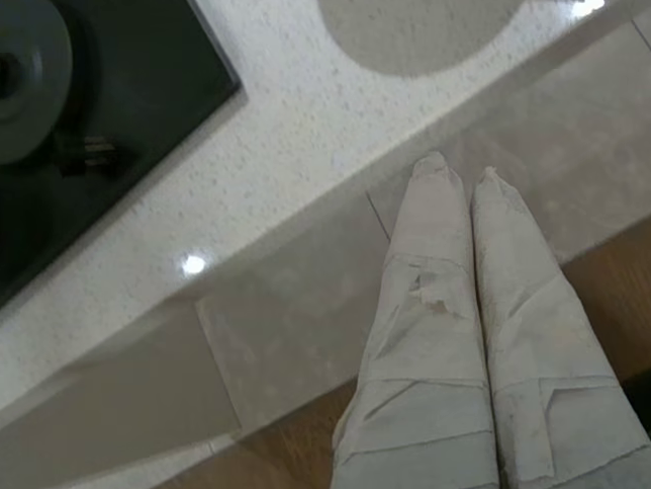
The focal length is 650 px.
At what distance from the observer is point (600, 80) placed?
1.150 m

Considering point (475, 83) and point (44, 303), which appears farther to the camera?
point (44, 303)

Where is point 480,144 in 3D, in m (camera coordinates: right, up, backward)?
(0.309, 0.199, -1.260)

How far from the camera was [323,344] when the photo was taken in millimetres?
1371

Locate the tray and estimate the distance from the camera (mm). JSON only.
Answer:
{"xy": [167, 47], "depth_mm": 460}

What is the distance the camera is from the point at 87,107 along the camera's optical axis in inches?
19.61

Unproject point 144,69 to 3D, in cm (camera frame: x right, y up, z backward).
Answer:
(-12.4, 12.2, -47.0)

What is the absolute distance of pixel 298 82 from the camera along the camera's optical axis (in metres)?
0.405

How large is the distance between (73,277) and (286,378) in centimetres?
95.4

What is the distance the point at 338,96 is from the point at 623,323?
910 mm

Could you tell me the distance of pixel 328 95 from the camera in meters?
0.393

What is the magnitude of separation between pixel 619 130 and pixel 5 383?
103.3 cm

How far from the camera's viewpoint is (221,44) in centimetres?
43.8

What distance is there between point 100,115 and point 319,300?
91.6cm

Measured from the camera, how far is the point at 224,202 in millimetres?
429

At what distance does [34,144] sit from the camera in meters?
0.505

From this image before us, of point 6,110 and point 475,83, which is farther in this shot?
point 6,110
